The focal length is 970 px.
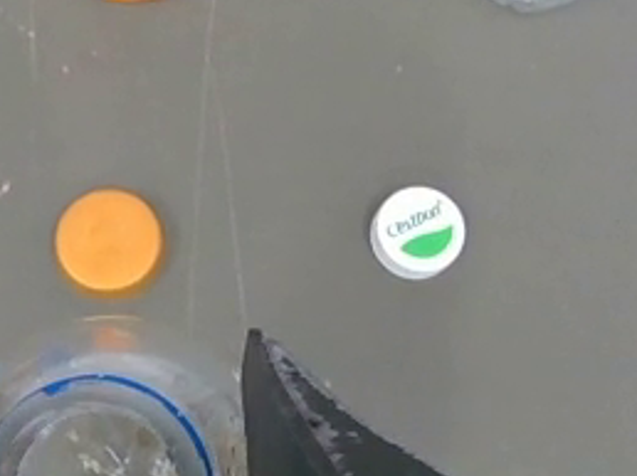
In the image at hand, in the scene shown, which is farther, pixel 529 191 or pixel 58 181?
pixel 529 191

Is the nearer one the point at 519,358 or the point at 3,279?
the point at 3,279

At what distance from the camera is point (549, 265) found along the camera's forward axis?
379mm

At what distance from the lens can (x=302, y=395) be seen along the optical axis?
0.394 ft

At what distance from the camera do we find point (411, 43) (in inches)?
15.58

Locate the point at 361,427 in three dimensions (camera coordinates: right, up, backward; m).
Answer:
(0.004, -0.021, -0.110)

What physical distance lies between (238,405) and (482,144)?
0.138m

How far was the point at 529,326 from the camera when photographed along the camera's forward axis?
37.2 centimetres

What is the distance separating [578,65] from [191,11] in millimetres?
154

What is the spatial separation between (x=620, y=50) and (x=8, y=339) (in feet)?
0.867

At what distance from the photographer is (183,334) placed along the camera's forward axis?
349 mm

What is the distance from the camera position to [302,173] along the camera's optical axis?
1.225 feet

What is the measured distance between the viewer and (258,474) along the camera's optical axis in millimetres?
135

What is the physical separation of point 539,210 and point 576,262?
2.3cm

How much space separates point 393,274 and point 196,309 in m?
0.074

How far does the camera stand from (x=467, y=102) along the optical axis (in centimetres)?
39.3

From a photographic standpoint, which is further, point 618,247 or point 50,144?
point 618,247

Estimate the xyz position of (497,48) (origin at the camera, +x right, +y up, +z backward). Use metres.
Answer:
(0.069, 0.075, -0.401)

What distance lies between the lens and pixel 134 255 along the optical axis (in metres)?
0.344

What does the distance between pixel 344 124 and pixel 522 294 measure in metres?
0.091

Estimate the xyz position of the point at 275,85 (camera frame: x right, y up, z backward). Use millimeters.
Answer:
(-18, 60, -382)
